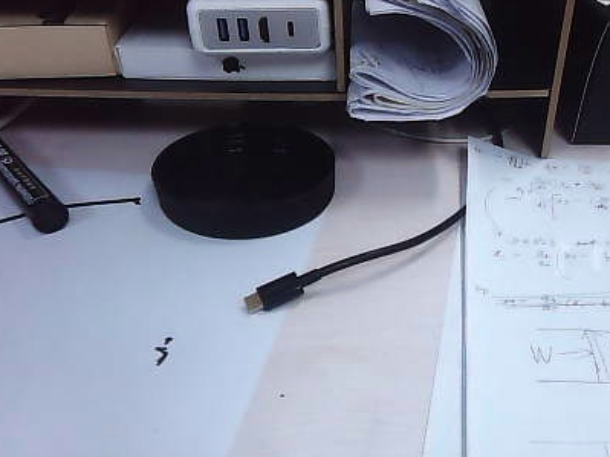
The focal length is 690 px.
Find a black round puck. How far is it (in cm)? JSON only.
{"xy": [249, 181], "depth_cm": 39.4}
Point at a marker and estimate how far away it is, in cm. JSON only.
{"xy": [46, 211], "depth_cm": 35.6}
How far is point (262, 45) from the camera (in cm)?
39.7
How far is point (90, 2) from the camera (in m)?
0.419
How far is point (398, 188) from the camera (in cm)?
40.7
